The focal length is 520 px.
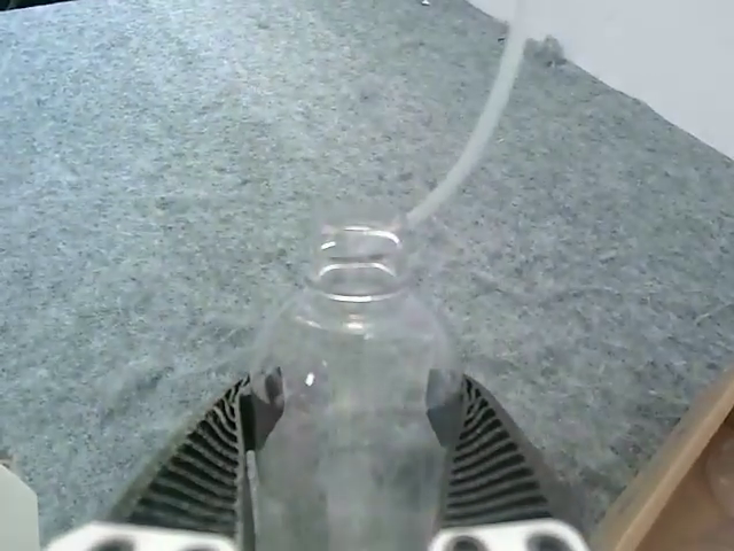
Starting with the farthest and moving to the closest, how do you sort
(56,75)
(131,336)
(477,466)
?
(56,75) > (131,336) > (477,466)

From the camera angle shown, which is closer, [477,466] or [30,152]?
[477,466]

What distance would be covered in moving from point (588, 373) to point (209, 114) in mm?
278

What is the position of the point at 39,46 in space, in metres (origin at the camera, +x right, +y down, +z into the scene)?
(-0.245, -0.167, 0.374)

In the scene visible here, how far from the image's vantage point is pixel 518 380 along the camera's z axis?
9.62 inches

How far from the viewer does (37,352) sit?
0.23m

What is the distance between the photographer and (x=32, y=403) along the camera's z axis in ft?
0.73

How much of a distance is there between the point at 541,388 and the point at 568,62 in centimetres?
30.4

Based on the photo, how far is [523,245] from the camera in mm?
295

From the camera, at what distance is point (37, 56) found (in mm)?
367

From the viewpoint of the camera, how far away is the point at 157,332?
0.25 m

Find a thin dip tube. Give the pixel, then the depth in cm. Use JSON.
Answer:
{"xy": [483, 129], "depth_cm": 35.6}

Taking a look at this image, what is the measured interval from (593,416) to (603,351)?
0.118 feet

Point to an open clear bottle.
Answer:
(350,367)

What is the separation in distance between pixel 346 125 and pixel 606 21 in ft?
0.74

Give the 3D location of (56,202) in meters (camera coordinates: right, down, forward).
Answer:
(-0.178, -0.041, 0.288)

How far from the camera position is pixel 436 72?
39.3 centimetres

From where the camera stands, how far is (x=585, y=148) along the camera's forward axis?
0.35m

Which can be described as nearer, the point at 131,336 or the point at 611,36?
the point at 131,336
